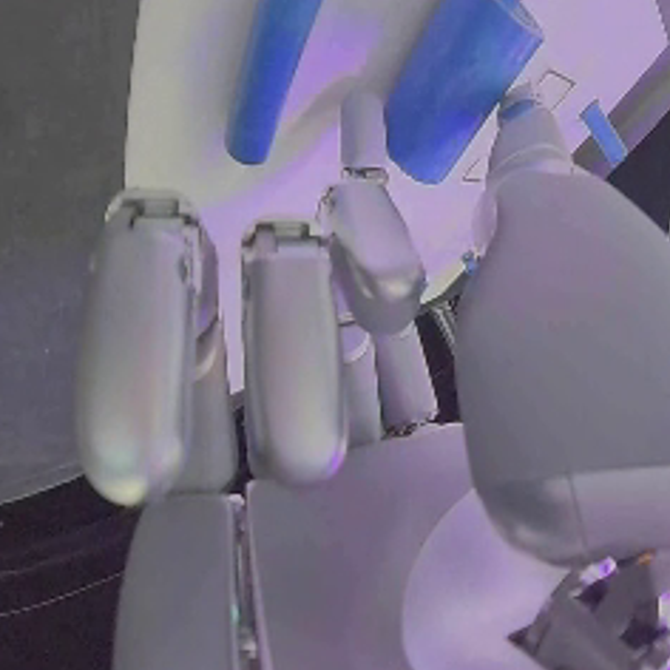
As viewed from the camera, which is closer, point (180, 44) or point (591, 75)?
point (180, 44)

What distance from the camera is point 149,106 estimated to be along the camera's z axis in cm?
9.3

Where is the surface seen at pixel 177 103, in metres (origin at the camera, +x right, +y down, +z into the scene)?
(-0.046, -0.047, 0.096)

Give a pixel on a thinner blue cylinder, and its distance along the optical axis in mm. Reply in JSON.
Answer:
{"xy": [276, 49], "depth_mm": 79}

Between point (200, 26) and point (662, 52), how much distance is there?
383mm

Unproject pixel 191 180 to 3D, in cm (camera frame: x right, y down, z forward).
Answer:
(-4.9, -3.8, 12.2)

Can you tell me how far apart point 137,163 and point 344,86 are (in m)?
0.069

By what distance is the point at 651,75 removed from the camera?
0.807ft

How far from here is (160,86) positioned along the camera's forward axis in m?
0.090

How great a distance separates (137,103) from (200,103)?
0.018 m

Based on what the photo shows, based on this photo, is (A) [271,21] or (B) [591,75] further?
(B) [591,75]

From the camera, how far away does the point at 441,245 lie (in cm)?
30.9

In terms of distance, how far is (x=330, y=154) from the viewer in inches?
5.63

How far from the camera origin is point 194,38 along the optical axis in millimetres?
82

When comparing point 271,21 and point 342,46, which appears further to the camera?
point 342,46

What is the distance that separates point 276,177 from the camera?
0.140 m

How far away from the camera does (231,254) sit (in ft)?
0.547

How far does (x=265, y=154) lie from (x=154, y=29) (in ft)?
0.137

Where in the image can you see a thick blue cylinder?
(458, 75)
